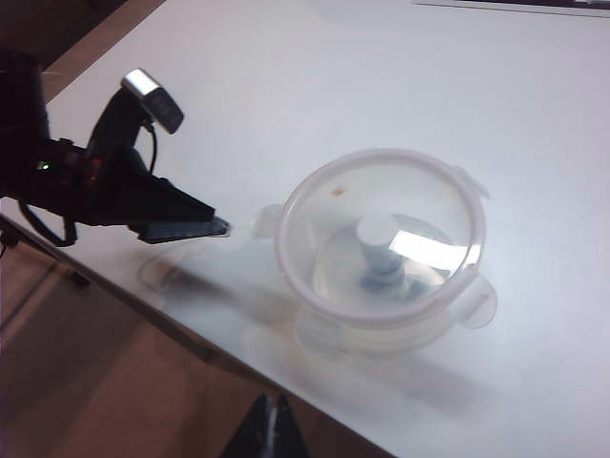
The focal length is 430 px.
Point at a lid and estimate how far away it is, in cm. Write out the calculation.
Location: (379, 238)
Edge pixels: (276, 237), (483, 237)
Apparent size = 483 − 276 = 207 px
Actual size ≈ 15.4 cm
Depth = focal length × actual size ÷ apparent size = 430 × 15.4 ÷ 207 = 32.0 cm
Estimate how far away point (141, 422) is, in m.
1.181
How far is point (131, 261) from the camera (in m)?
0.491
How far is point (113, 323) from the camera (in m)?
1.394
